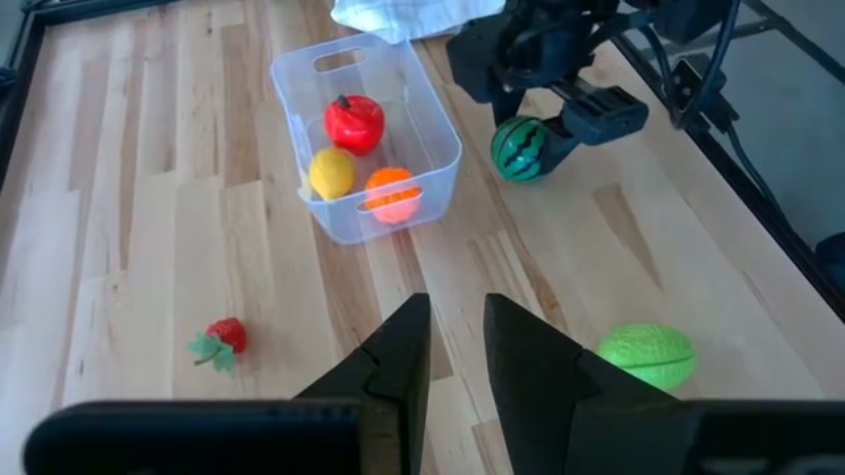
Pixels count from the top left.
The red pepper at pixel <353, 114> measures 2.3in across.
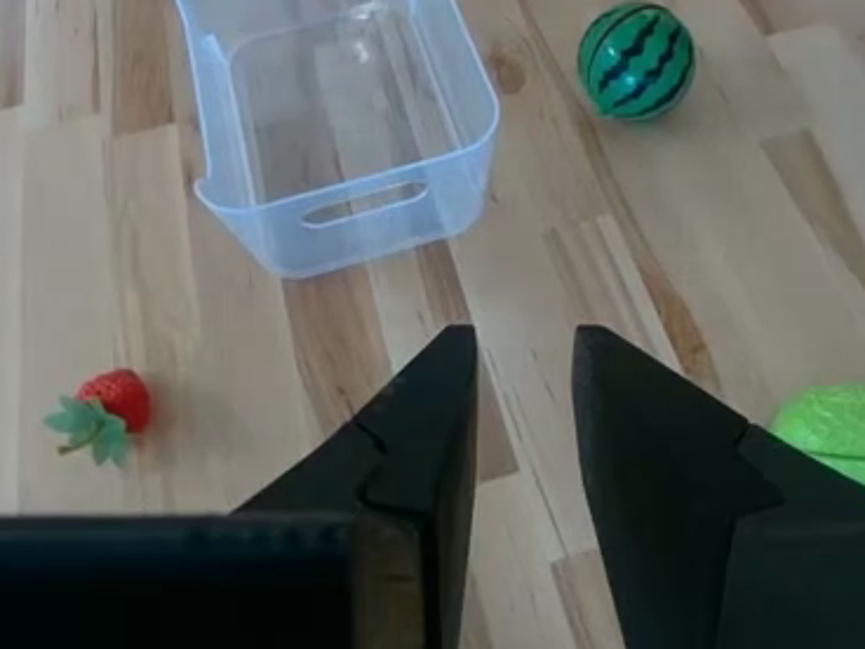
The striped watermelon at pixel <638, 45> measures 2.3in across.
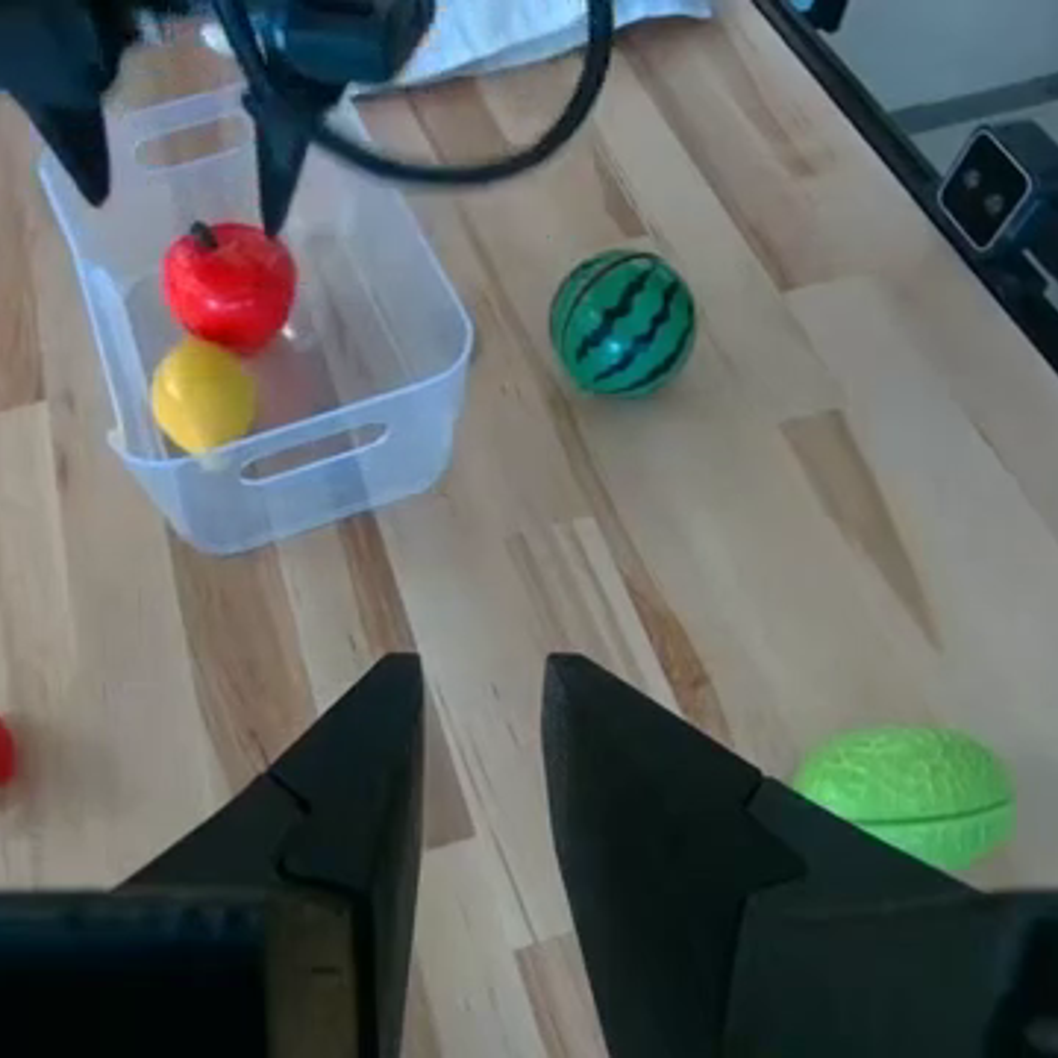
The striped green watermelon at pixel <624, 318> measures 2.4in across.
